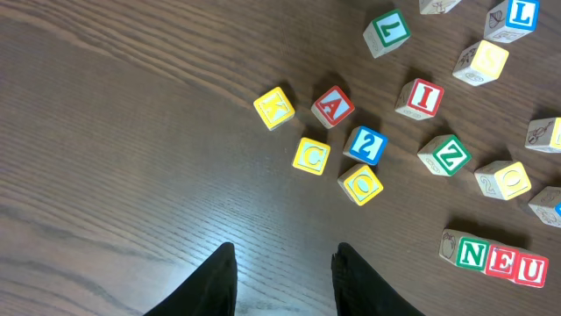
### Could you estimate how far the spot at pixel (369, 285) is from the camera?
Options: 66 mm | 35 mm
66 mm

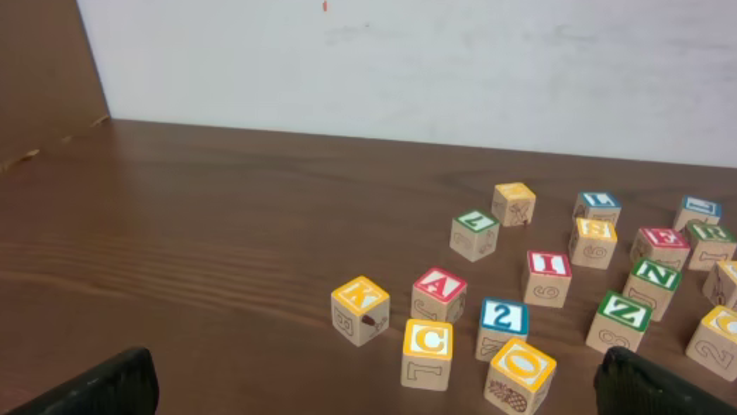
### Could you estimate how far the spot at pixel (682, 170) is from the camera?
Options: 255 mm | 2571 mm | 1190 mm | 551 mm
551 mm

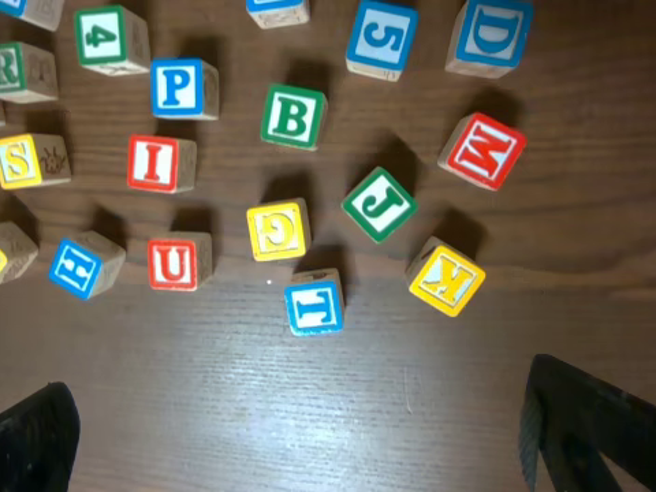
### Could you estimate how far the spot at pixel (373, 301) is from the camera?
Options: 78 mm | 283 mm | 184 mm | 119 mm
283 mm

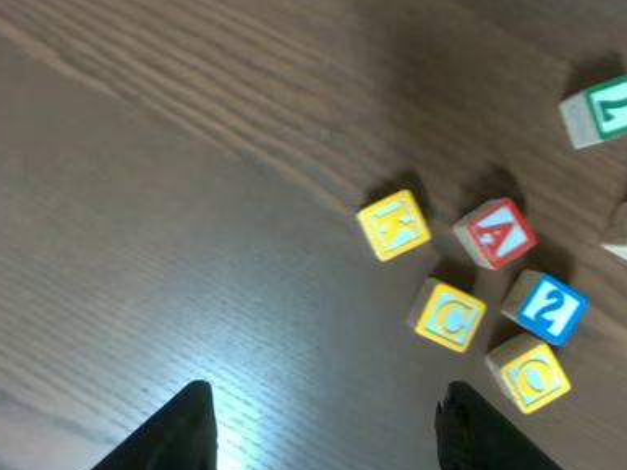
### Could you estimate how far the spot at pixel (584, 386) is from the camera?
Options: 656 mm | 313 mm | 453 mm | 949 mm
313 mm

